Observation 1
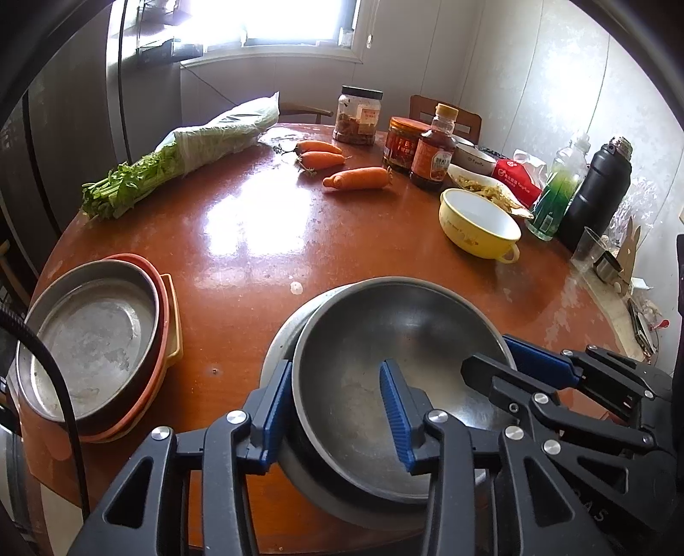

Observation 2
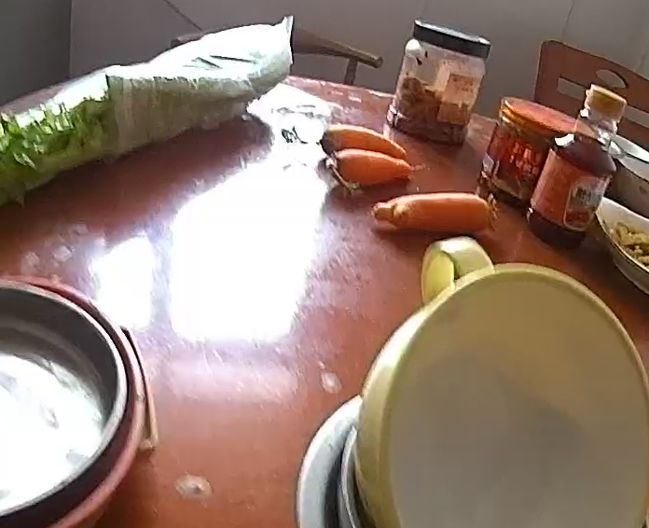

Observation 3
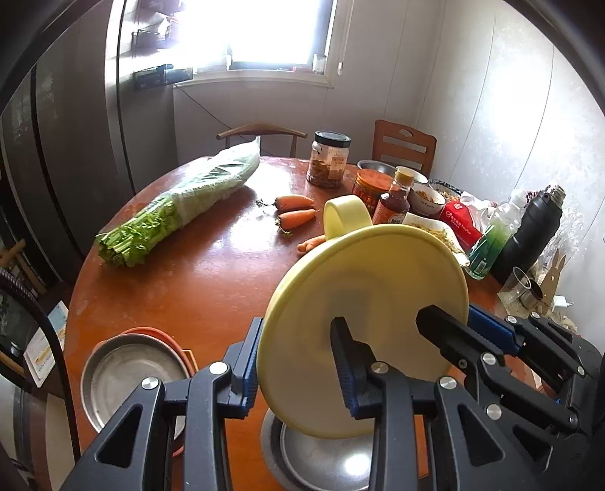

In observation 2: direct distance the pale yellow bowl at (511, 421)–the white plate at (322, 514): 0.068 m
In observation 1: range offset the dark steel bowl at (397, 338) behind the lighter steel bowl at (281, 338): 0.029 m
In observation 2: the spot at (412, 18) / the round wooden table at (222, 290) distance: 1.284 m
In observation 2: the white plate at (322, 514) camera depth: 0.171 m
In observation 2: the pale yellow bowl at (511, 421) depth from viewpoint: 0.166 m
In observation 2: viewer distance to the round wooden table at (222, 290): 0.339 m
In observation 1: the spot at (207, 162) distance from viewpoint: 0.355 m
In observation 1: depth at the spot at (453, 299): 0.145 m
